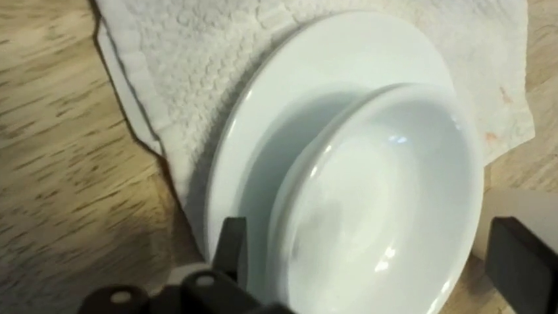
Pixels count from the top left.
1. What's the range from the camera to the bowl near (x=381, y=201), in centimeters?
26.0 cm
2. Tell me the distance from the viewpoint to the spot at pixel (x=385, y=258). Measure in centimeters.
26.9 cm
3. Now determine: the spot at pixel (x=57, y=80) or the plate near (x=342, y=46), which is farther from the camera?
the plate near (x=342, y=46)
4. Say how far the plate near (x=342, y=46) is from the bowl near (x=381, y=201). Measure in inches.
3.6 in
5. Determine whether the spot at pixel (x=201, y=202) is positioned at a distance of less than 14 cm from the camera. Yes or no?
no
